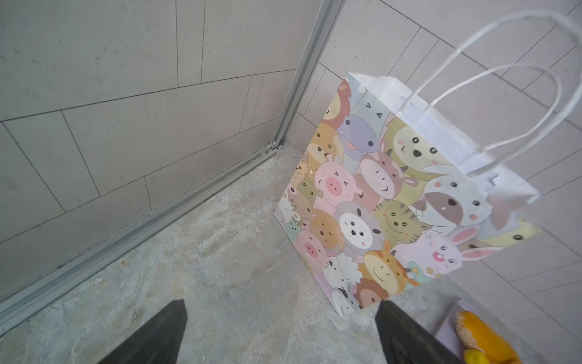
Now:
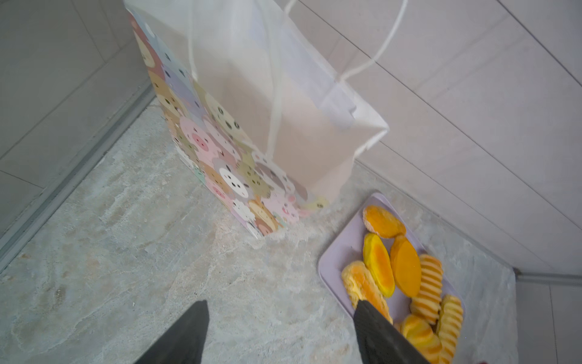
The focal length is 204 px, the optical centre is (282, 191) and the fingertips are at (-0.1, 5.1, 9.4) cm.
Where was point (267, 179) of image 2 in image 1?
[426, 216]
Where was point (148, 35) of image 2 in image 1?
[354, 93]
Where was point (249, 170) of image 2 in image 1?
[397, 210]
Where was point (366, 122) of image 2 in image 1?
[509, 189]
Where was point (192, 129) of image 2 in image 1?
[332, 173]
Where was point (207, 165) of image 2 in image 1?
[324, 212]
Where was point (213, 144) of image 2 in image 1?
[353, 186]
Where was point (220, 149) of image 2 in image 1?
[360, 191]
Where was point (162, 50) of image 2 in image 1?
[364, 101]
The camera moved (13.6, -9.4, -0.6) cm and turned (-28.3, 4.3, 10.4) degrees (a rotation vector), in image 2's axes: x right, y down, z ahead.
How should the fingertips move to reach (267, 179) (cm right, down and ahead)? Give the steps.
Same point in image 1: (426, 216)
Lens distortion: small
Without the rotation = (426, 216) rotated by (28.3, -4.3, -10.4) degrees = (409, 86)
Shift in x = 409 - 267 = 142 px
Pixels from centre = 409 - 282 = 127 px
Depth = (focal length * move right - pixels from centre * move ahead) / shift = (204 * 13.6 - 127 * (-0.6)) / 142 = (2774.4 - (-76.2)) / 142 = 2850.6 / 142 = 20.1 cm
Right of the camera = (x - centre x) * depth / focal length = (267 - 282) * 20.1 / 204 = -1.5 cm
Down from the camera = (y - centre y) * depth / focal length = (179 - 191) * 20.1 / 204 = -1.2 cm
Offset = (right, down, depth) - fingertips = (-1.5, -1.2, 20.1) - (-0.1, 5.1, 9.4) = (-1.4, -6.3, 10.7) cm
If I closed now, would that point be between the fingertips? no
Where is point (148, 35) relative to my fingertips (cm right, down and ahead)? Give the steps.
Same point in image 1: (354, 93)
Lens distortion: small
Without the rotation = (354, 93) rotated by (28.3, -4.3, -10.4) degrees = (330, -102)
Shift in x = 330 - 148 = 182 px
Pixels from centre = 330 - 282 = 48 px
Depth = (focal length * move right - pixels from centre * move ahead) / shift = (204 * 13.6 - 48 * (-0.6)) / 182 = (2774.4 - (-28.8)) / 182 = 2803.2 / 182 = 15.4 cm
Right of the camera ~ -10.2 cm
Down from the camera ~ -11.1 cm
Offset = (right, down, depth) - fingertips = (-10.2, -11.1, 15.4) - (-0.1, 5.1, 9.4) = (-10.1, -16.2, 6.0) cm
If I closed now, would that point be between the fingertips? no
